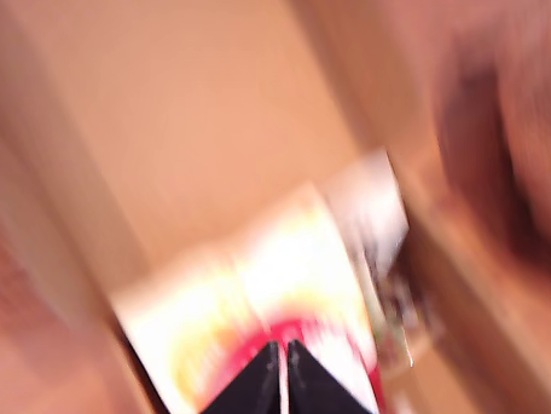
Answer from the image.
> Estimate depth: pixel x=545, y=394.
30.6 cm
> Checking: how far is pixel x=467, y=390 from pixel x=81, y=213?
28.0 cm
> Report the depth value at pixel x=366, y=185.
35.6 cm
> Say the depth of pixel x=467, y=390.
37.4 cm
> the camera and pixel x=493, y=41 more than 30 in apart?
no
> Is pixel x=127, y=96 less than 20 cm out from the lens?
no
